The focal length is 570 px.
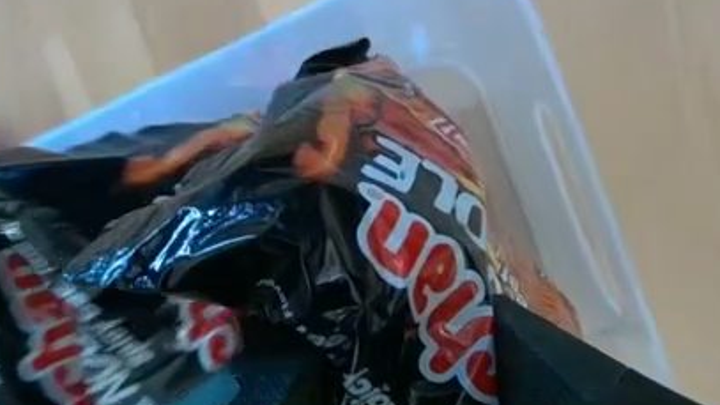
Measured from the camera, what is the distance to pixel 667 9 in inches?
7.55

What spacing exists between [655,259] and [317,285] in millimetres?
161

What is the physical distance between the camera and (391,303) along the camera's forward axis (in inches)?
3.29

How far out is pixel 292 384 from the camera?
0.229ft

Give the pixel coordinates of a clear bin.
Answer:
(556,195)

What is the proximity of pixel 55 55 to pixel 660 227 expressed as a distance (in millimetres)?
240

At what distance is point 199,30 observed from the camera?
8.64 inches

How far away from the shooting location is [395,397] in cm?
8.5

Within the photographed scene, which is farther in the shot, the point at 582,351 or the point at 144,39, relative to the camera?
the point at 144,39

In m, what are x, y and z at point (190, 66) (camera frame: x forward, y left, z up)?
(0.217, 0.065, 0.052)

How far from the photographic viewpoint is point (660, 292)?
7.90 inches

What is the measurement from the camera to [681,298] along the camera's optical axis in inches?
7.86

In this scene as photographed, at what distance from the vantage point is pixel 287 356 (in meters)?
0.077

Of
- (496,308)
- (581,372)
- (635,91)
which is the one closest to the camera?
(581,372)

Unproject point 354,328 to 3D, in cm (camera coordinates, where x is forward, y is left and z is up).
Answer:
(8.3, 0.1, -1.8)

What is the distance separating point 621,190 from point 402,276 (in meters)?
0.144

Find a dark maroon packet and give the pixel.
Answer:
(418, 282)

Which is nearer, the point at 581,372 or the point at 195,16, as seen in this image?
the point at 581,372

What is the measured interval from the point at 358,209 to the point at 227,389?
3.1 centimetres
